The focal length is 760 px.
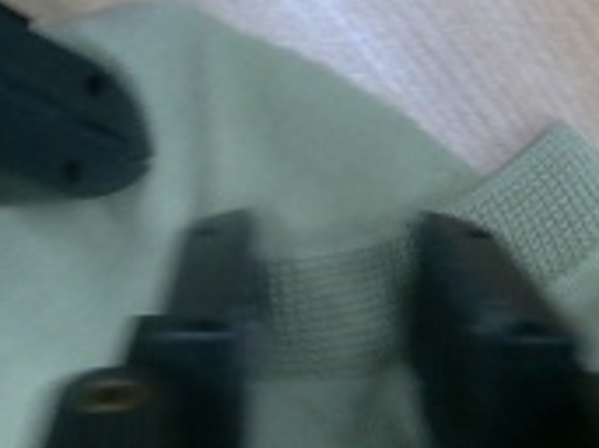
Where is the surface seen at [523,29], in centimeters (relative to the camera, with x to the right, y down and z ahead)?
(3.6, -3.2, 12.7)

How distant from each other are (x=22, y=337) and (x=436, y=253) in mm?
55

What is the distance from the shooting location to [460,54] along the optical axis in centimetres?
12.6

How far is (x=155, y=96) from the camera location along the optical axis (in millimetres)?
107

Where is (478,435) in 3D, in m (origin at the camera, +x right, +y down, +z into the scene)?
(0.017, 0.020, 0.072)

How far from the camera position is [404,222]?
103 mm

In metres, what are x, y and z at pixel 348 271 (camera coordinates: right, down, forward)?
(0.006, 0.006, 0.100)

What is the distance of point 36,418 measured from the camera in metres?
0.097

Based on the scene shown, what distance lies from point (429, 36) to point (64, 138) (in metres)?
0.063

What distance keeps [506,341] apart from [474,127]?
0.060 m

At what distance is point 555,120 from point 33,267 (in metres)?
0.083

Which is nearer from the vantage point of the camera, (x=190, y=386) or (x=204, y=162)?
(x=190, y=386)

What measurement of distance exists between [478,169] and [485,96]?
1.8cm

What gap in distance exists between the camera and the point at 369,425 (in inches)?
3.81

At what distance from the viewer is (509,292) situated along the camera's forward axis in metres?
0.077

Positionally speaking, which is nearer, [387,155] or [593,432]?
[593,432]

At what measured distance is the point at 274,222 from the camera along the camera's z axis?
10.3cm

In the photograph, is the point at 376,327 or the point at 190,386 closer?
the point at 190,386

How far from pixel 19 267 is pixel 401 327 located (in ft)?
0.169

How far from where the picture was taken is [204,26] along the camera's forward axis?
12.2 cm

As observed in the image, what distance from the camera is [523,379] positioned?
0.230 feet
